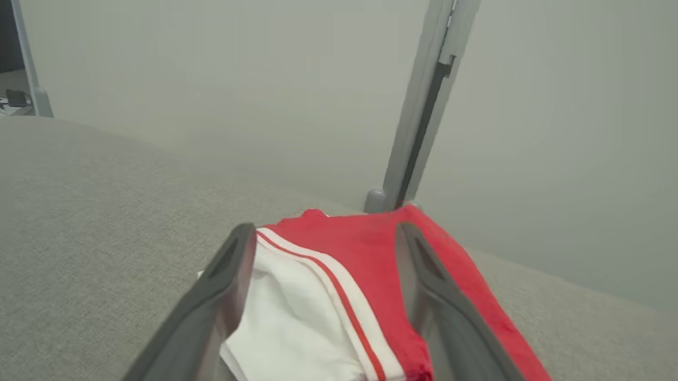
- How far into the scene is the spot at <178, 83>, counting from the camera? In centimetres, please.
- Looks like 73.9 centimetres.
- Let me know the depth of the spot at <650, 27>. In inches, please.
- 18.0 inches from the camera.
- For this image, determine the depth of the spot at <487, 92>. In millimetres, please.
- Depth: 560 millimetres.
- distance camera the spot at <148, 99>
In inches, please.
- It's about 31.0 inches away.
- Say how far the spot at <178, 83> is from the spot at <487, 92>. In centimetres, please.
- Best guess: 61.7 centimetres.
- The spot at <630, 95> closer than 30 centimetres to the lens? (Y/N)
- N
